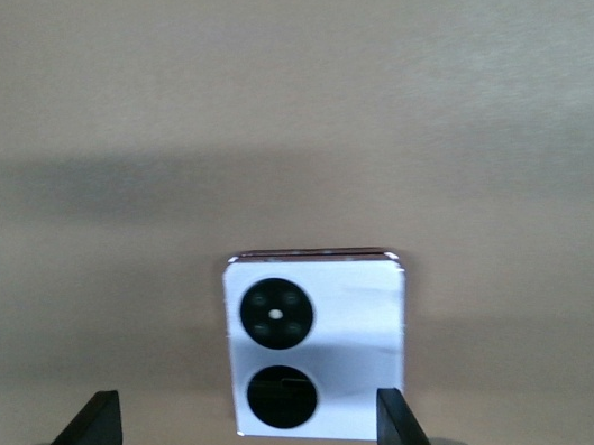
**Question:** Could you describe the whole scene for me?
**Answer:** A white, folded flip phone with two round black areas on its cover lies on a plain beige-brown surface. Soft shadows and patches of light fall across the surface. Two dark gripper fingers poke in from the bottom edge.

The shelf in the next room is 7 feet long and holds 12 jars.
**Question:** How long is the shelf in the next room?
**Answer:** The shelf in the next room is 7 feet long.

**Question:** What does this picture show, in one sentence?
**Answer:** It shows a white folding phone lying on a plain brownish surface, with the dark tips of a gripper at the bottom of the view.

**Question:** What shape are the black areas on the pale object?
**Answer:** Round, like circles.

**Question:** Estimate the camera's range to the phone @ x=314, y=344. Measure in cm. Reply in plain English.
**Answer:** Its depth is about 18.3 centimetres.

